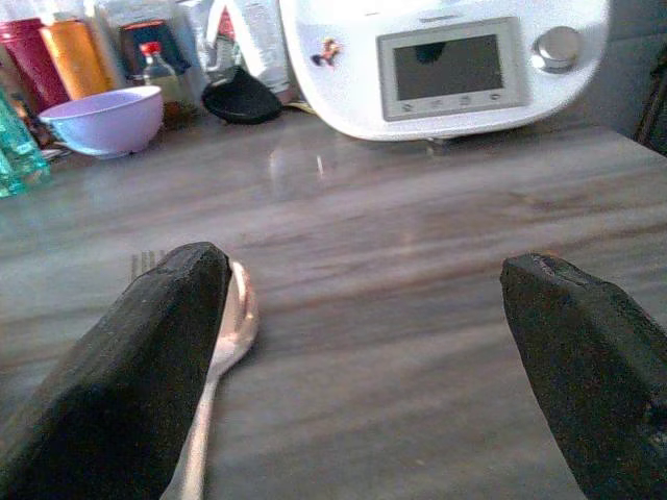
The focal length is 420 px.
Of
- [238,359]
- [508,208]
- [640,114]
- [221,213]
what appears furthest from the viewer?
[640,114]

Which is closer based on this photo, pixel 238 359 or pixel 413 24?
pixel 238 359

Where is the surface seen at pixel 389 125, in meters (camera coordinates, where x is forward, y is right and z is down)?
(0.369, 0.047, -0.103)

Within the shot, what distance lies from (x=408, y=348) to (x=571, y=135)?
28.1 cm

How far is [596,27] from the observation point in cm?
34.7

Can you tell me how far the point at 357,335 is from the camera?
0.200 meters

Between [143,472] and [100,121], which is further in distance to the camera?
[100,121]

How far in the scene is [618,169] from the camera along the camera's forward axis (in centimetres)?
30.1

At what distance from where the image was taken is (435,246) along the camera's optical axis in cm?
25.4

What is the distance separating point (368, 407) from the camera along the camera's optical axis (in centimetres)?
16.6

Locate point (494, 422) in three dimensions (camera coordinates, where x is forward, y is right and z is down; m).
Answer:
(0.152, 0.057, 0.064)

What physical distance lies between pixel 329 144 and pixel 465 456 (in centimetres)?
35.0

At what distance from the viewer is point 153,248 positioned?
30.5 centimetres

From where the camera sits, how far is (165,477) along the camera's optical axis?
69 mm

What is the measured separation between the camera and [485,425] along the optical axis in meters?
0.152

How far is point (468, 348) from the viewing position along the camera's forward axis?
0.602ft

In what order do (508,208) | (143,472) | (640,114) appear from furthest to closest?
1. (640,114)
2. (508,208)
3. (143,472)

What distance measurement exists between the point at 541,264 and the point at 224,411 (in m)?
0.138

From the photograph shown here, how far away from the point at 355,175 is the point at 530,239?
16.1 cm

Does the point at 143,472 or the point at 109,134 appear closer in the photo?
the point at 143,472

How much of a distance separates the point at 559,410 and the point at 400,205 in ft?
0.770

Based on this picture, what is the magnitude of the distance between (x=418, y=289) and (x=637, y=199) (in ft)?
0.523

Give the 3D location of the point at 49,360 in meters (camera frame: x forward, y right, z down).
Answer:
(0.217, -0.147, 0.060)
